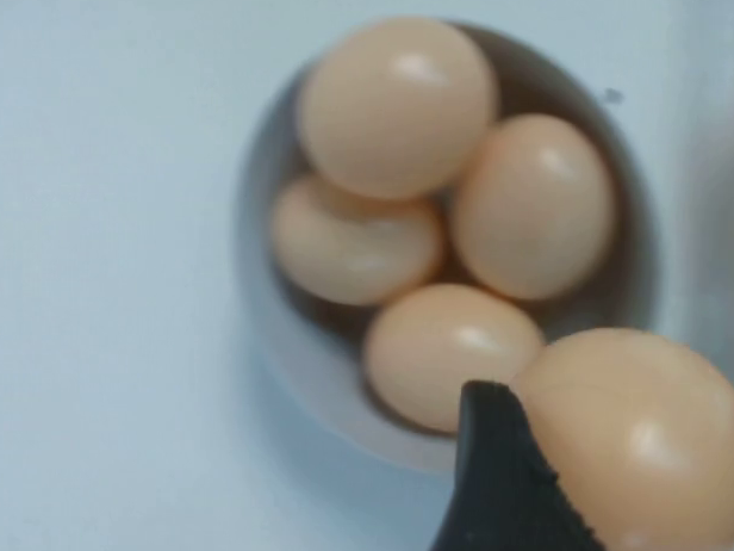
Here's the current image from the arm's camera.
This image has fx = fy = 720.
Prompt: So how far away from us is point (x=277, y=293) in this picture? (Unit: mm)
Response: Point (x=277, y=293) has a depth from the camera of 237 millimetres.

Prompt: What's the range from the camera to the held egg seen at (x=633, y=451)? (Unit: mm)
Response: The camera sees the held egg seen at (x=633, y=451) at a depth of 129 millimetres.

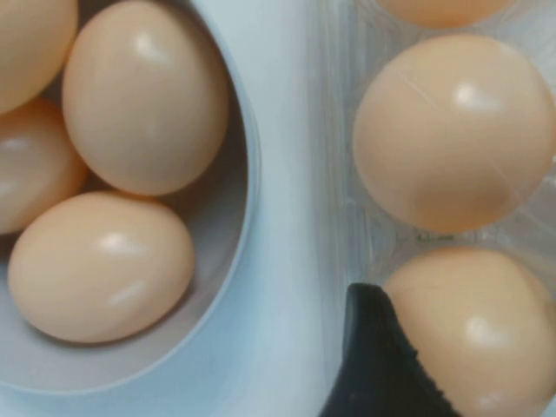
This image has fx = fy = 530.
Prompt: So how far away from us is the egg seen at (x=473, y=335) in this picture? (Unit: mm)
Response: The egg seen at (x=473, y=335) has a depth from the camera of 118 millimetres.

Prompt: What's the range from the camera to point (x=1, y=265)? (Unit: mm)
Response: The camera sees point (x=1, y=265) at a depth of 182 millimetres.

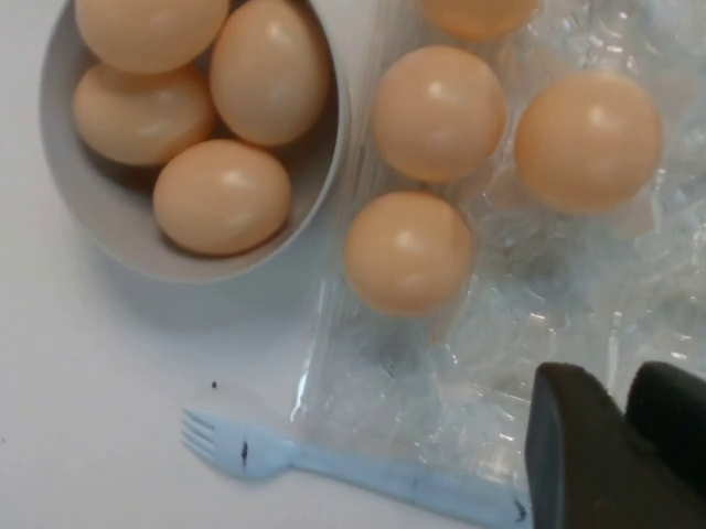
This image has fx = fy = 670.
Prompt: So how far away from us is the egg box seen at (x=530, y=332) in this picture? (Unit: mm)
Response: The egg box seen at (x=530, y=332) has a depth from the camera of 269 millimetres.

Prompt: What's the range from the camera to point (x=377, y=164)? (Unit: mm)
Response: The camera sees point (x=377, y=164) at a depth of 281 millimetres.

